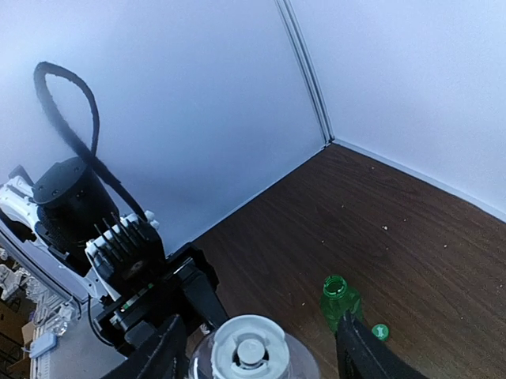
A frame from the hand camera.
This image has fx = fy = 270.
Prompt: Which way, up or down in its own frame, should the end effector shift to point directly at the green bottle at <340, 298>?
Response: Down

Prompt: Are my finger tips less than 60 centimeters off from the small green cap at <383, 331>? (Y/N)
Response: Y

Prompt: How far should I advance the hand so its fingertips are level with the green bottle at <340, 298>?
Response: 172 millimeters

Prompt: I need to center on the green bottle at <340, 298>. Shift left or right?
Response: Right

